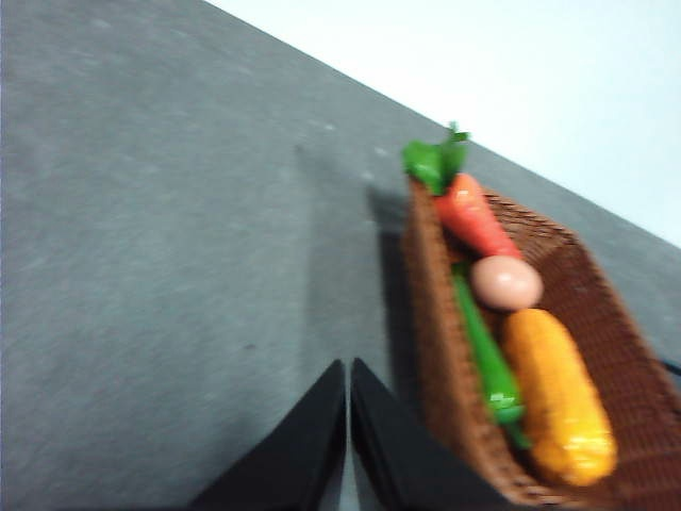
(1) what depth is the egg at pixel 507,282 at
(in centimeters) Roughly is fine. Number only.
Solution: 37
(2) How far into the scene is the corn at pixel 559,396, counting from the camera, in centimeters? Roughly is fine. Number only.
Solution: 28
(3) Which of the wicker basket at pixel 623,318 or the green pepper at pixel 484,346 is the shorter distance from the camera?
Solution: green pepper
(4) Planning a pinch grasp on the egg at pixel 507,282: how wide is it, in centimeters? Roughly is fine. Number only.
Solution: 6
